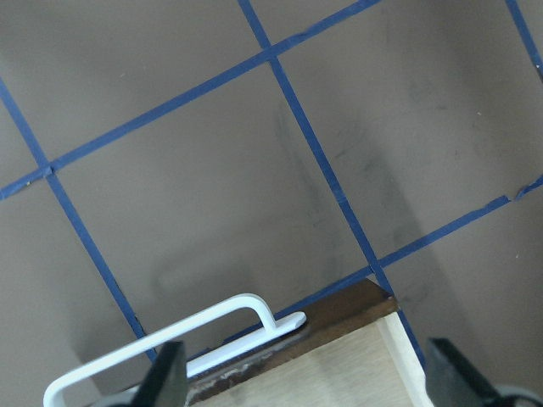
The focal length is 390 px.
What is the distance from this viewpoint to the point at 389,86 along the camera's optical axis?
0.39 metres

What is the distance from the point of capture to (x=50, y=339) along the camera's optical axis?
39.6cm

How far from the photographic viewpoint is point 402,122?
394 mm

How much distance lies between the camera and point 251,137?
38.8cm

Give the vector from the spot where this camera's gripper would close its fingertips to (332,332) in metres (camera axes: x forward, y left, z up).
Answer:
(0.075, -0.023, -0.019)

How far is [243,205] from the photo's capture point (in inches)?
15.50

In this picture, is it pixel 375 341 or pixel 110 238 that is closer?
pixel 375 341

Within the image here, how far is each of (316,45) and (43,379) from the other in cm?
43.5

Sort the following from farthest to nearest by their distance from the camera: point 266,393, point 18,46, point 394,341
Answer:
point 18,46
point 266,393
point 394,341

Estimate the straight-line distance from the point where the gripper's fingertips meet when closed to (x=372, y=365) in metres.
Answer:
0.17

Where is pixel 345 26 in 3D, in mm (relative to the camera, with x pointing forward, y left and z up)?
(383, -68, 171)

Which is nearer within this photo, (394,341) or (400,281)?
(394,341)

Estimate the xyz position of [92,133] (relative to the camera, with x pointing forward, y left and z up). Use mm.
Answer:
(380, 178, 66)

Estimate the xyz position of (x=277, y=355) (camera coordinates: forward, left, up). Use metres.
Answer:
(0.235, -0.001, -0.093)

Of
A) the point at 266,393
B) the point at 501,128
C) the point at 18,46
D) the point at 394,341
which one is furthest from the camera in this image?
the point at 501,128

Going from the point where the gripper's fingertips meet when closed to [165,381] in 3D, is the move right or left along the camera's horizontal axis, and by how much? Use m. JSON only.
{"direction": "left", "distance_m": 0.044}

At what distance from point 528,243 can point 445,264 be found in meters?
0.09

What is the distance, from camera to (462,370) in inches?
4.66

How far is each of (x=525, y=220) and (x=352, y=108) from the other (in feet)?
0.71

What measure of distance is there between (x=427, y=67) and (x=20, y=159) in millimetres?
409

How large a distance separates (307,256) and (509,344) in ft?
0.79

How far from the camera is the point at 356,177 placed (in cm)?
39.7

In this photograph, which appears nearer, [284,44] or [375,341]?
[375,341]

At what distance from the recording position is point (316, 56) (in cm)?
38.4

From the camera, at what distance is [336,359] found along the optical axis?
301 mm

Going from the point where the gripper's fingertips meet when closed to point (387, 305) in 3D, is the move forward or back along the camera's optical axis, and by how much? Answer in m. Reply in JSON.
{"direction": "forward", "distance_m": 0.075}

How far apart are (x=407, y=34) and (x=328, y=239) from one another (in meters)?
0.22
